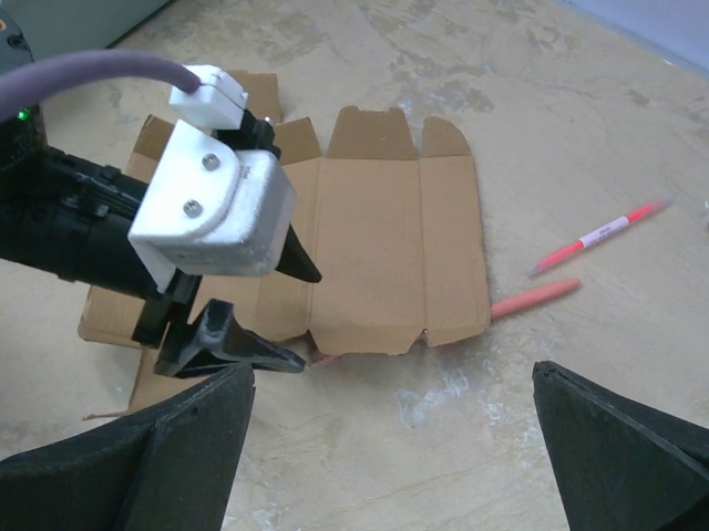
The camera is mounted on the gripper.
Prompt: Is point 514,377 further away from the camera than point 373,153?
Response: No.

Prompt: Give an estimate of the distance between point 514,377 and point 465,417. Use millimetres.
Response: 48 mm.

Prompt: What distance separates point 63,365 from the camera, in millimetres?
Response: 405 mm.

